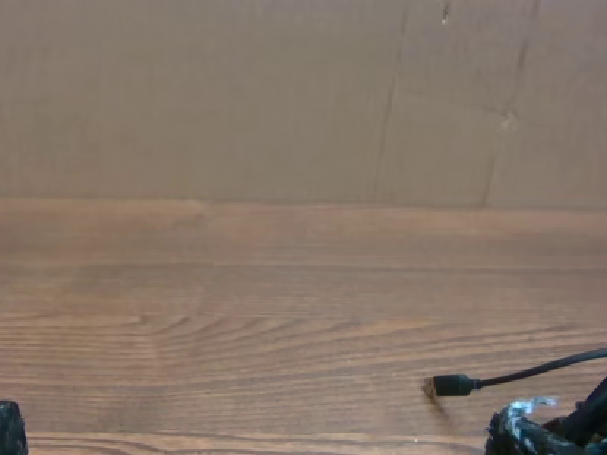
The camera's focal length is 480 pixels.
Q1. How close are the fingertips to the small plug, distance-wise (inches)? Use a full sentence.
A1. The small plug is located 10.1 inches from the end effector's fingertips.

